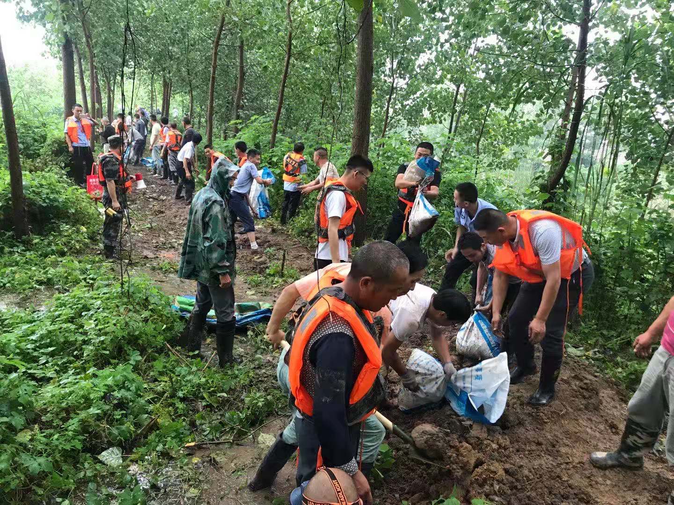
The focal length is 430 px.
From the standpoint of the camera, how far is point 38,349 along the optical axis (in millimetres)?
3949

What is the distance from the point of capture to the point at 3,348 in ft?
12.0

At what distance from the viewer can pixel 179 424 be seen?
3379 mm

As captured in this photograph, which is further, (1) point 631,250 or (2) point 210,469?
(1) point 631,250

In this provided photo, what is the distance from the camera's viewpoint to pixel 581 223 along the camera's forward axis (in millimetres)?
5875

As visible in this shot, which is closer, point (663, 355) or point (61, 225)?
point (663, 355)

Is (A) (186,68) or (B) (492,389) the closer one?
(B) (492,389)

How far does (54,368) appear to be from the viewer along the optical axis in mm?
3643

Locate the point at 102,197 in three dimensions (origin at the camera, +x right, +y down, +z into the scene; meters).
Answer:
(-3.80, -0.89, 6.96)

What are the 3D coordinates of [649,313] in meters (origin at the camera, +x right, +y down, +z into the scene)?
(3.78, 0.74, 5.19)

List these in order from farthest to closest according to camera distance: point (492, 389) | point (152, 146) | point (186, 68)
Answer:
1. point (186, 68)
2. point (152, 146)
3. point (492, 389)

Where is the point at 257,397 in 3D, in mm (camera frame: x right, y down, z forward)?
(-702, 1282, 3803)

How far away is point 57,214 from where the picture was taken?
24.3ft

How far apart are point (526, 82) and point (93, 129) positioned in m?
15.3

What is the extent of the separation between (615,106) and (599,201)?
1294 millimetres

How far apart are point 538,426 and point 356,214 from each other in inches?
188

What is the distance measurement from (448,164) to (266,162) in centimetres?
522

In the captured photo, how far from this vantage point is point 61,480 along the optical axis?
8.77ft

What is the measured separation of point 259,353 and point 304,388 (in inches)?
120

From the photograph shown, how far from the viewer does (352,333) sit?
1.79 metres

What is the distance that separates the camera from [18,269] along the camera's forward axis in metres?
5.62

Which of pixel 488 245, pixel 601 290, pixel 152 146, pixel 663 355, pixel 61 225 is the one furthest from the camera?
pixel 152 146

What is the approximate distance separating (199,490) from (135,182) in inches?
337
